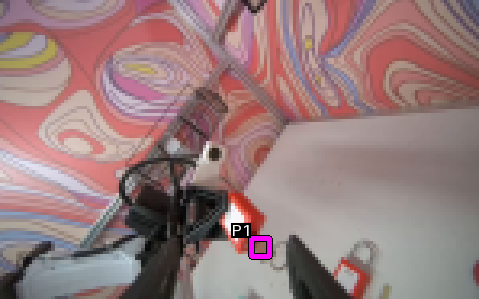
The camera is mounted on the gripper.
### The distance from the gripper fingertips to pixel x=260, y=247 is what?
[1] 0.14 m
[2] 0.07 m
[2]

